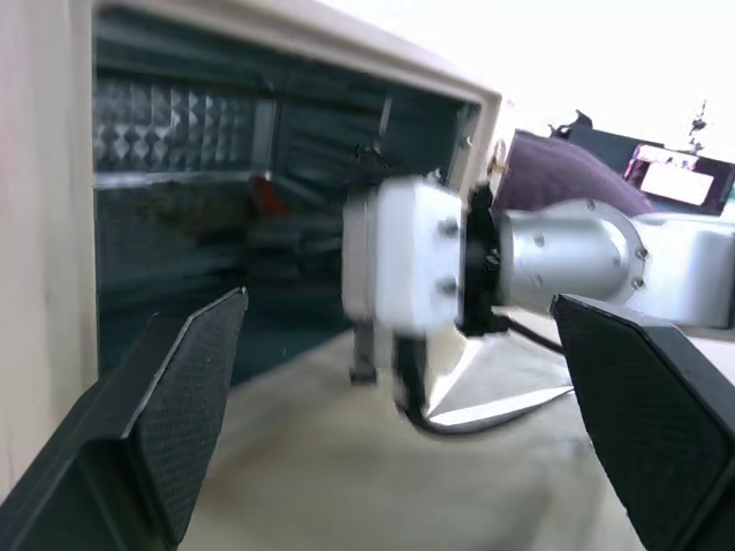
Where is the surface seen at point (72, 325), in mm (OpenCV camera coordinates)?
(-91, 16, 139)

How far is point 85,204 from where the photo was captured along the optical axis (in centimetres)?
12.8

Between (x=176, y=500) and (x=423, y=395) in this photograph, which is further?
(x=423, y=395)

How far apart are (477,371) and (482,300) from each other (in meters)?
0.16

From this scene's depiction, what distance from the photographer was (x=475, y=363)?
1.194 feet

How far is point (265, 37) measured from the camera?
15.1cm

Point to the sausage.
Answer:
(265, 194)

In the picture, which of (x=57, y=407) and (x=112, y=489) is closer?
(x=112, y=489)

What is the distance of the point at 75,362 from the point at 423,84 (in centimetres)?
18.7

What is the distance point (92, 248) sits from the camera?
134 millimetres

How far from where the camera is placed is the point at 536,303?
0.671 feet

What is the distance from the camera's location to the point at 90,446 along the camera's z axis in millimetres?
55

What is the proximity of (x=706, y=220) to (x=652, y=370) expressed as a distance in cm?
17.9

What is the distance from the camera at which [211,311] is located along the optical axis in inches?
3.28

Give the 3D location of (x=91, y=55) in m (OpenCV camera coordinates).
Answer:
(-0.071, -0.057, 0.116)

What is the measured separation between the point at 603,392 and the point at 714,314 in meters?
0.17

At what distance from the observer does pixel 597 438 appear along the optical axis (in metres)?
0.08

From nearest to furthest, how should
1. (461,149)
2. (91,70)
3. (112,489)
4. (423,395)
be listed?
(112,489) → (91,70) → (423,395) → (461,149)
